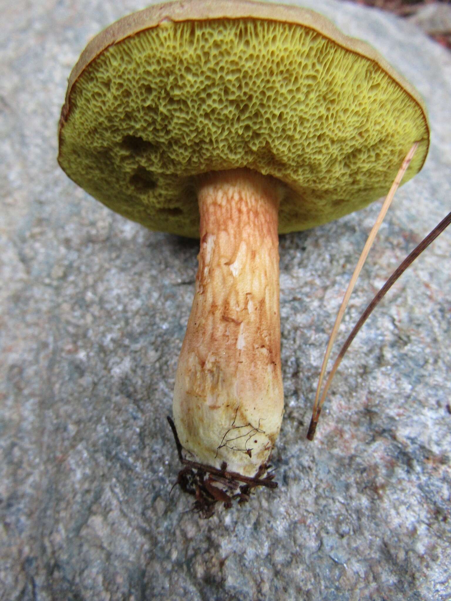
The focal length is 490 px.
Relative to the camera, is the brown pine needle @ 353,283 nearer than the spongy pore layer?
Nope
Relative to the camera, is pixel 147,21 nearer than the mushroom stem @ 233,327?
Yep
Relative to the camera, is pixel 395,355 nearer than pixel 30,399?
Yep
How far from the camera would you say pixel 263,447 is?
11.6 cm
What's the 3D distance the spongy pore layer @ 236,120 to the mushroom stem @ 233,327?
4.7 cm
